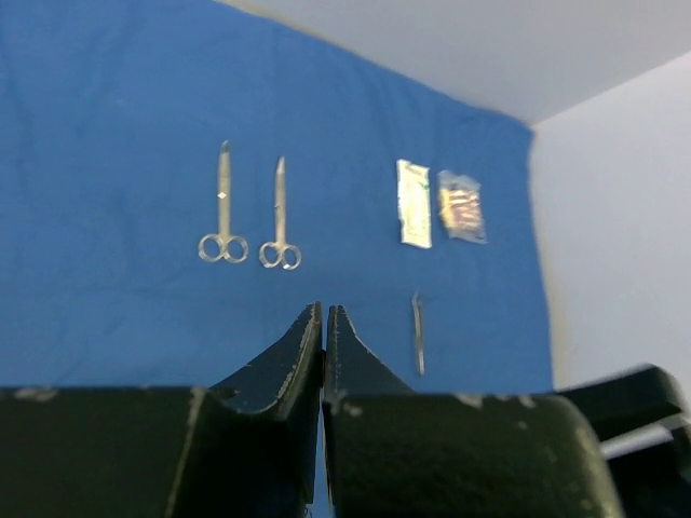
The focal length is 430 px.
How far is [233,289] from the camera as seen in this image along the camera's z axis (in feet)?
1.487

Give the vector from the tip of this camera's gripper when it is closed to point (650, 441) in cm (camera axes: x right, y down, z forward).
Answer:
(13.6, 5.9, 2.9)

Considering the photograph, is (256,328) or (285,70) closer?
(256,328)

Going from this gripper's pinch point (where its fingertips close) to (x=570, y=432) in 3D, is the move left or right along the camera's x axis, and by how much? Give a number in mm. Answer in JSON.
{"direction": "right", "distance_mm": 22}

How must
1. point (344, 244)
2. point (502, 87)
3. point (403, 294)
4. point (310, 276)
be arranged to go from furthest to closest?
point (502, 87) > point (403, 294) > point (344, 244) > point (310, 276)

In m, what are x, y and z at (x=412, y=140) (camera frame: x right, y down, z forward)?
(0.108, -0.190, 0.656)

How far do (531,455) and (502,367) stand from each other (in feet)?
2.341

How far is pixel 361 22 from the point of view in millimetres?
569

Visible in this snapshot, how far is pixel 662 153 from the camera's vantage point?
682 millimetres

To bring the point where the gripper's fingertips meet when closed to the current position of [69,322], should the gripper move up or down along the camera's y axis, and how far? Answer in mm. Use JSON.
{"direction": "down", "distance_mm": 33}

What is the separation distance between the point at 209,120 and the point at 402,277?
31.6cm

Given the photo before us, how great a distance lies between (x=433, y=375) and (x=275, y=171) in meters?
0.348

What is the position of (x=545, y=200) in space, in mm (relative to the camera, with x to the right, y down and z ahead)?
(406, -128, 848)

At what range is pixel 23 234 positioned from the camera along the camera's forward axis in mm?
356

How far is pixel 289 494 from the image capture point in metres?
0.070

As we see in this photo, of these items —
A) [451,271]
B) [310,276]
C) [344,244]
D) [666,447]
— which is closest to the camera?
[666,447]

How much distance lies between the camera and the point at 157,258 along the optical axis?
415 mm

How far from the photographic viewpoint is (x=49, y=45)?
15.45 inches

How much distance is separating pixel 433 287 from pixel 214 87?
39.2 cm

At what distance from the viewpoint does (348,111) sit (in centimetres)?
59.1

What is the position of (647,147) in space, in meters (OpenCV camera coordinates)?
(0.507, -0.194, 0.700)

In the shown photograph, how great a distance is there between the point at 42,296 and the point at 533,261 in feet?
2.455

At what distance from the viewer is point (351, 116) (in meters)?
0.593

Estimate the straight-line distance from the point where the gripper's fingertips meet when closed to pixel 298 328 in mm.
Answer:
34

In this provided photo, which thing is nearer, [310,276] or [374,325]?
[310,276]

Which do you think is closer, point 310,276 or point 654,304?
point 310,276

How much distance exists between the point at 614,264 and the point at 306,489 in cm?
81.4
